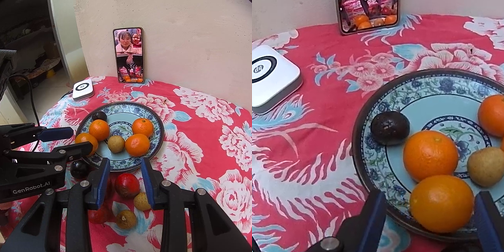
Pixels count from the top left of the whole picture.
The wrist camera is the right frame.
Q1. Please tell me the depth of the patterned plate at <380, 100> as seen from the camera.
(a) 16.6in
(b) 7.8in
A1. (b) 7.8in

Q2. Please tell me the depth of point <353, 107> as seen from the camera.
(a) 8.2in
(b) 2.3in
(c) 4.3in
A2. (a) 8.2in

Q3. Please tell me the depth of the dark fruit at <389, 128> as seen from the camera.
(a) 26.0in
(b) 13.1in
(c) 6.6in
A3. (c) 6.6in

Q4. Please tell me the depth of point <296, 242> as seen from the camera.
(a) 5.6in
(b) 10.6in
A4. (a) 5.6in

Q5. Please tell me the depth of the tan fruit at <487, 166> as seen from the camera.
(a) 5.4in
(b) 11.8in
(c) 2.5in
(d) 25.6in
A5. (a) 5.4in

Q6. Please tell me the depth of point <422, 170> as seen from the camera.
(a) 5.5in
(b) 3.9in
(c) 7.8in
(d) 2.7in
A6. (a) 5.5in

